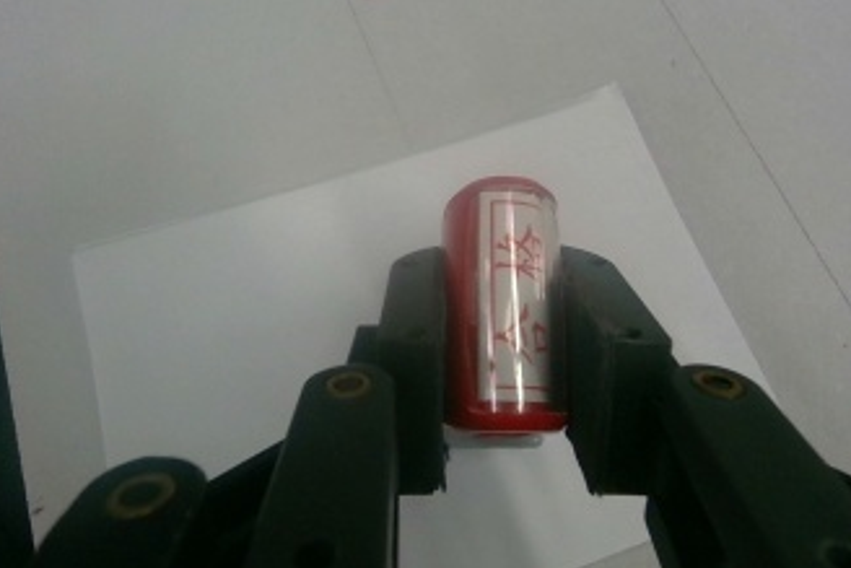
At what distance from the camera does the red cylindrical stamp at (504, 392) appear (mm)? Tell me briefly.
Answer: Its depth is about 83 millimetres.
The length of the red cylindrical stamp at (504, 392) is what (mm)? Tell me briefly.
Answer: Approximately 41 millimetres.
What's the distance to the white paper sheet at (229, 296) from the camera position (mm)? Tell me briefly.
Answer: It's roughly 135 millimetres from the lens.
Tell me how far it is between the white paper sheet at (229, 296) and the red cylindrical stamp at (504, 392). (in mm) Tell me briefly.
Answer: Best guess: 81 millimetres.
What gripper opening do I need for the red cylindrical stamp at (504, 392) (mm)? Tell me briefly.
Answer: 16 millimetres
